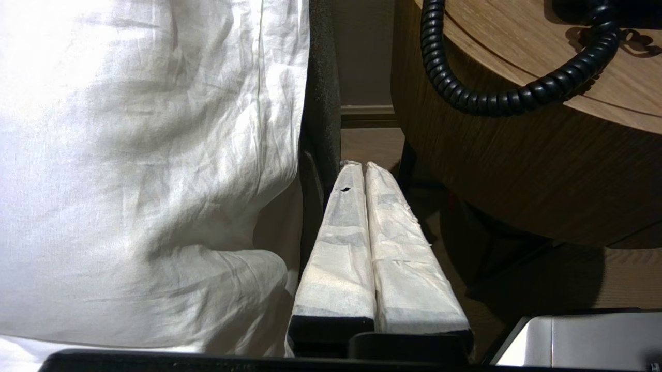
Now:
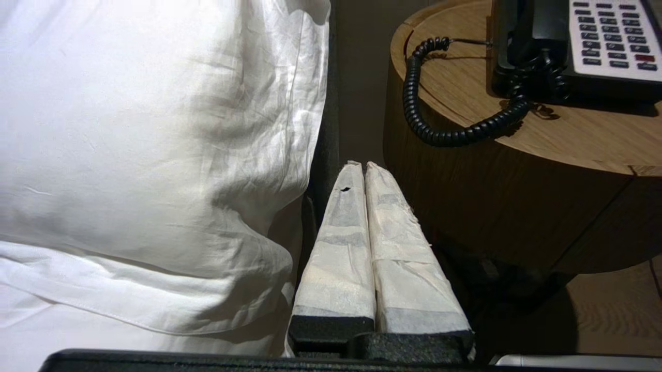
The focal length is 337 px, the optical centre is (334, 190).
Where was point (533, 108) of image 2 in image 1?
[622, 40]
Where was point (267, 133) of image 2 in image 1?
[229, 113]
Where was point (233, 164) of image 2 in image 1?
[178, 182]
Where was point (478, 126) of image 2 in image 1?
[540, 84]
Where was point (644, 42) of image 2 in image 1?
out of view
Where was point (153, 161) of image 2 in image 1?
[40, 213]
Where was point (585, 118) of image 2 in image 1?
out of view
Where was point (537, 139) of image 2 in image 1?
[628, 94]
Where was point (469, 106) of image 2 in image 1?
[520, 43]
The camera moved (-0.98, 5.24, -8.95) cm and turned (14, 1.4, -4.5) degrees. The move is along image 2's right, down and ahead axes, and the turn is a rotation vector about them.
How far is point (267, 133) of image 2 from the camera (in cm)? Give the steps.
Same point in image 1: (229, 113)
Lens distortion: small
Without the rotation = (229, 113) rotated by (-14, -1.4, 4.5) degrees = (226, 188)
Parallax in y = 188 - 133 = 55 px
Pixels from centre = 188 - 190 = -2 px
Depth = (focal length × move down - pixels from centre × move ahead) / parallax = (337 × 5.24 - (-2) × (-8.95)) / 55 = (1765.88 - 17.9) / 55 = 1747.98 / 55 = 31.8 cm
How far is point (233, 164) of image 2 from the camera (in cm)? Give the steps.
Same point in image 1: (178, 182)
Lens distortion: small
Without the rotation = (178, 182) rotated by (-14, -1.4, 4.5) degrees = (162, 253)
Parallax in y = 253 - 164 = 89 px
Pixels from centre = 253 - 190 = 63 px
Depth = (focal length × move down - pixels from centre × move ahead) / parallax = (337 × 5.24 - 63 × (-8.95)) / 89 = (1765.88 - (-563.85)) / 89 = 2329.73 / 89 = 26.2 cm
